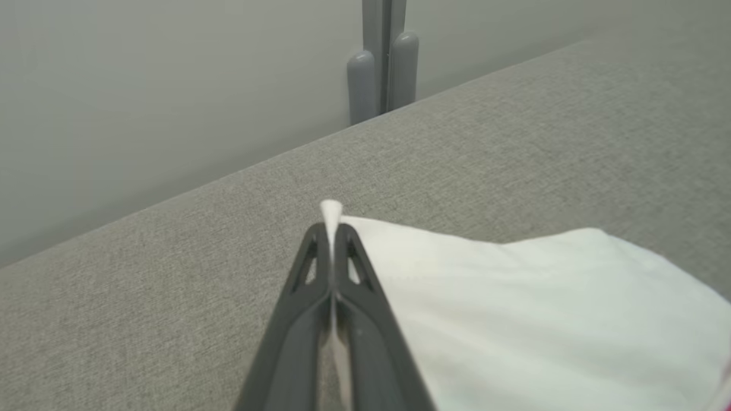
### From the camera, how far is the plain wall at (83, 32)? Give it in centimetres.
I'd estimate 30.4 centimetres.

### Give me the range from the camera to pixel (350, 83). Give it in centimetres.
Roughly 49.2 centimetres.

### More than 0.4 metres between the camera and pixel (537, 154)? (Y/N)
N

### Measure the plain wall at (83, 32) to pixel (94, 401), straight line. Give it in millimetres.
About 315 millimetres apart.

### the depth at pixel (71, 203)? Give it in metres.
Around 0.423 metres.

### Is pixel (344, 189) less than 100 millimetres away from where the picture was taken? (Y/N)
N

